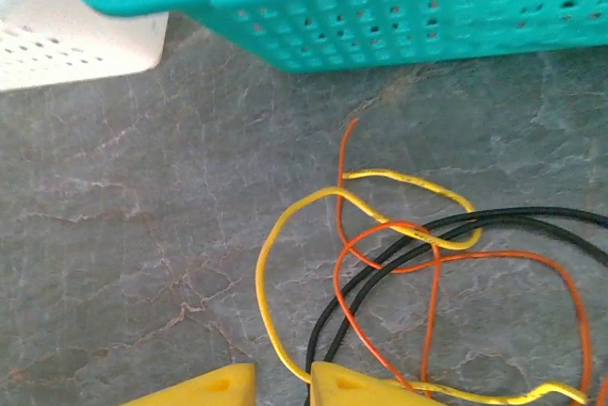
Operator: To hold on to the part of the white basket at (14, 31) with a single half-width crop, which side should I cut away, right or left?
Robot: right
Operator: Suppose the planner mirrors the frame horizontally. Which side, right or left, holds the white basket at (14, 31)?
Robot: right
